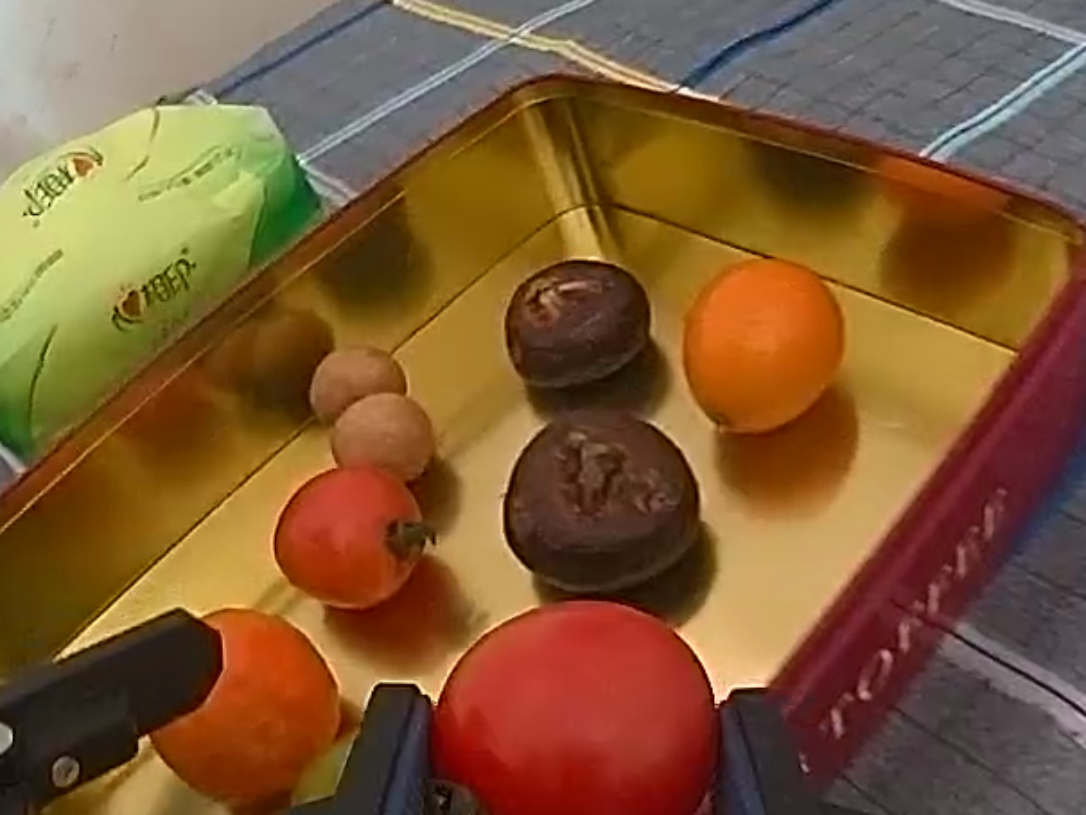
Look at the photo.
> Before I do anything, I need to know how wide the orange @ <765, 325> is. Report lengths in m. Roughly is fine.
0.04 m
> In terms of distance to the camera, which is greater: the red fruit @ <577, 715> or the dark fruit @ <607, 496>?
the dark fruit
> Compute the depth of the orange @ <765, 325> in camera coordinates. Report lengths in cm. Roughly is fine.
24 cm
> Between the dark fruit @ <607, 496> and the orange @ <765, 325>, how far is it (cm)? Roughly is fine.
5 cm
